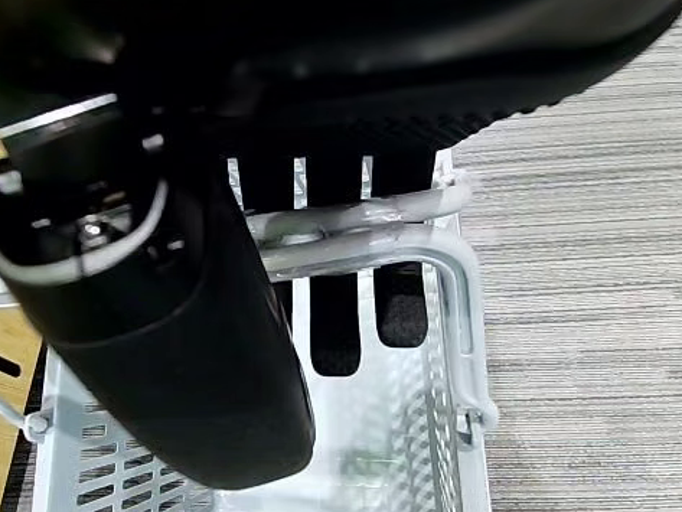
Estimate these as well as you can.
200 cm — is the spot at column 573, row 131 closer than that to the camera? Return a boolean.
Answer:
true
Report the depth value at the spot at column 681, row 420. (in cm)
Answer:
58.0
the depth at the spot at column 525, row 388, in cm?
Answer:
60.9
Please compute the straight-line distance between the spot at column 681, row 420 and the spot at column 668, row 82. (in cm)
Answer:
63.9
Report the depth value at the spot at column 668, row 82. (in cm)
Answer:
89.6
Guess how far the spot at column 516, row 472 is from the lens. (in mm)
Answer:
557
